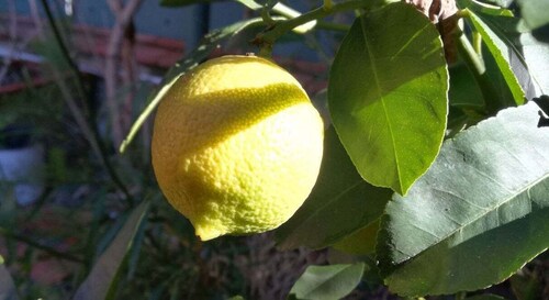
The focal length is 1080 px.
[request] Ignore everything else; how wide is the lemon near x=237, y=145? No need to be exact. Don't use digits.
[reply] seven centimetres
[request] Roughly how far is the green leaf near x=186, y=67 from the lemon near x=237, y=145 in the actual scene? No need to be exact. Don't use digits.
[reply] ten centimetres
